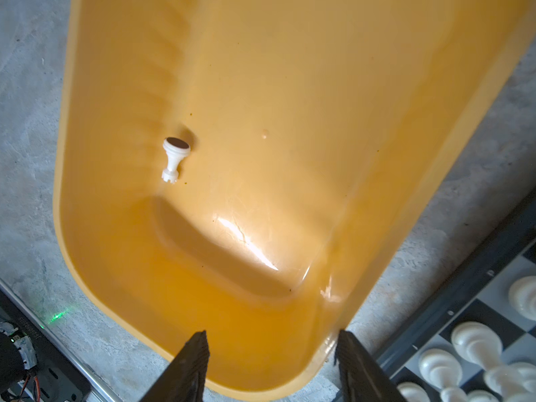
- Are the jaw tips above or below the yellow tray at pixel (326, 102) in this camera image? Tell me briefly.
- In the camera image, the jaw tips are below the yellow tray at pixel (326, 102).
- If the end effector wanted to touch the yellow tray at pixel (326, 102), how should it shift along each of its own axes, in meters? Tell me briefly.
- 0.035 m right, 0.084 m up and 0.087 m forward.
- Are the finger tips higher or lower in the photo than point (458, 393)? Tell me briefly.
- In the photo, the finger tips appear higher than point (458, 393).
